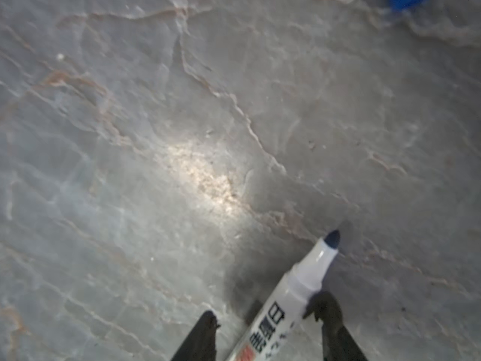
Tell me if the gripper is on the right or left side of the uncapped pen at (309, 272) as shown in the photo.
1. left
2. right
1.
For the gripper to reach the uncapped pen at (309, 272), is the correct image-space direction down or up?
1. down
2. up
2.
